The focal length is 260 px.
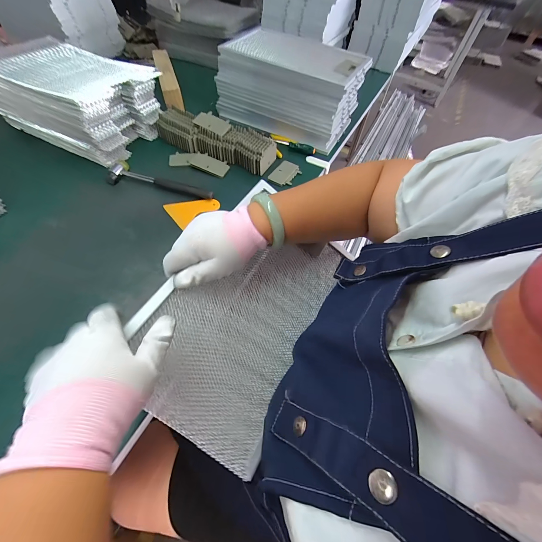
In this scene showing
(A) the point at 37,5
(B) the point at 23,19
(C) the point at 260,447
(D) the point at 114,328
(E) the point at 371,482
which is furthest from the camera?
(B) the point at 23,19

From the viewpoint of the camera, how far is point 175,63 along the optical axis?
977 mm

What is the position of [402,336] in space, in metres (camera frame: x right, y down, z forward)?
(0.098, 0.049, 0.197)

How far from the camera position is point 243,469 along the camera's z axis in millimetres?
280

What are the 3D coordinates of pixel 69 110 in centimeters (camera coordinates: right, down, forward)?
(-39.2, -31.3, 51.1)

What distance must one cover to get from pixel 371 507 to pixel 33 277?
1.913ft

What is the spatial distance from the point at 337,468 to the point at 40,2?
4.006 feet

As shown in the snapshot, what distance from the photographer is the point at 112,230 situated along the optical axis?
506 mm

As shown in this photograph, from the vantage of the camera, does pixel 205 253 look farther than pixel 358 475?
Yes

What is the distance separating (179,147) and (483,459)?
0.737 m

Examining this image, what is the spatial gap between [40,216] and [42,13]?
2.310ft

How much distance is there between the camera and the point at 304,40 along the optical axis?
2.308 feet

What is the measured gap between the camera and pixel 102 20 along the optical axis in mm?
814

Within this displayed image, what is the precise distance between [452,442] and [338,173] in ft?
0.970

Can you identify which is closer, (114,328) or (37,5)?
(114,328)

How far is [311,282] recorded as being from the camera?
0.397 metres

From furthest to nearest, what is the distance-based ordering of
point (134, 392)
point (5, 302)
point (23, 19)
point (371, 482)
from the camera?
1. point (23, 19)
2. point (5, 302)
3. point (134, 392)
4. point (371, 482)

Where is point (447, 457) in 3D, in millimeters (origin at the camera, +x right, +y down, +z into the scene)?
(94, 99, 139)

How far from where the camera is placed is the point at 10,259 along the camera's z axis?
1.554 feet

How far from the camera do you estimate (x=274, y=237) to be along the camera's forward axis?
0.323 m

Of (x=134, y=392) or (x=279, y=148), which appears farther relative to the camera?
(x=279, y=148)

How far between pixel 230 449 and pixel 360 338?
0.204 m

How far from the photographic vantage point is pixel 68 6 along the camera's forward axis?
0.727 metres
